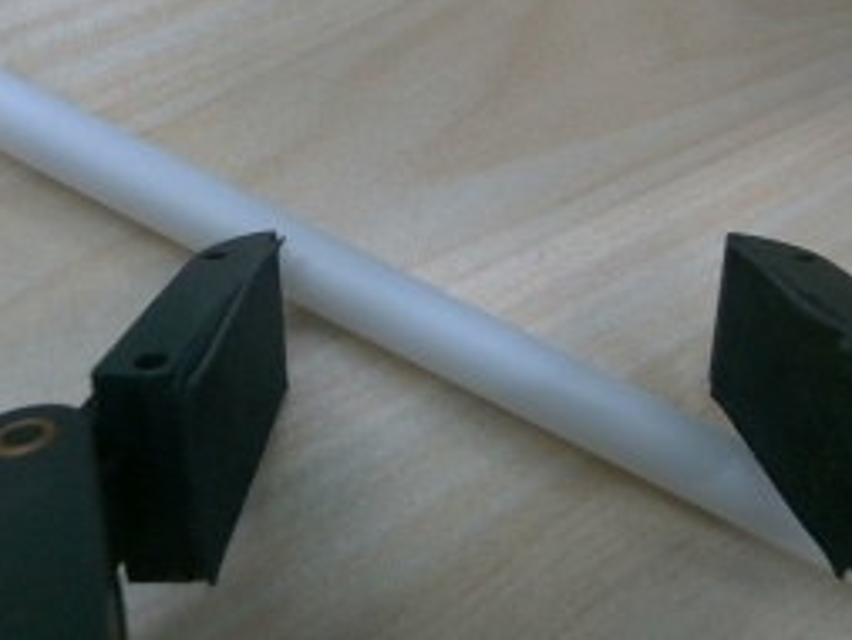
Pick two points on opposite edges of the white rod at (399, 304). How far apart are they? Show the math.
Real span: about 1.1 cm
Opposite edges: (378, 346), (413, 277)
Span in the image = sqrt((413 - 378)^2 + (346 - 277)^2) = 77 px
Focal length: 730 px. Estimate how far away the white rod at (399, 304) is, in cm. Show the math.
Depth = focal length * real span / span in the image = 730 * 1.1 / 77 = 10.4 cm
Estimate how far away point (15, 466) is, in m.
0.061
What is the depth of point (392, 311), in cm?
10.4
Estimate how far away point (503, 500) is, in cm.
10.3
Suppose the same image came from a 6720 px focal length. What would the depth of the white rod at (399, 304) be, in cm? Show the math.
Depth = focal length * real span / span in the image = 6720 * 1.1 / 77 = 96.0 cm
